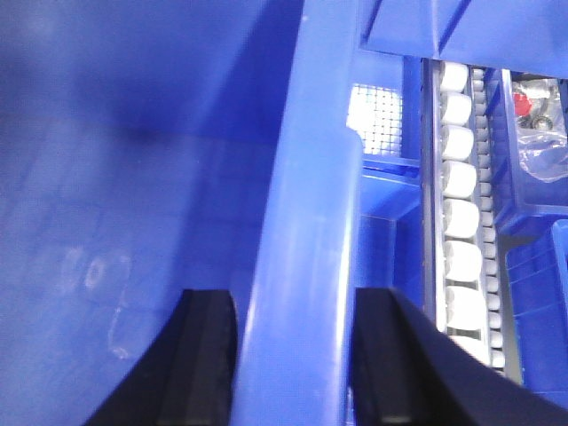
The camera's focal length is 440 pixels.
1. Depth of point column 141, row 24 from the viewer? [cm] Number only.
23.1
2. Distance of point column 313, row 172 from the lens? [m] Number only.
0.117
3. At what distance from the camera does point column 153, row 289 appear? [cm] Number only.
26.7
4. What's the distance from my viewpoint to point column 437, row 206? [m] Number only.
0.354
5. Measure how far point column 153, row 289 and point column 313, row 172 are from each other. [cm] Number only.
18.4
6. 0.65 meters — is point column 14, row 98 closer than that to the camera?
Yes
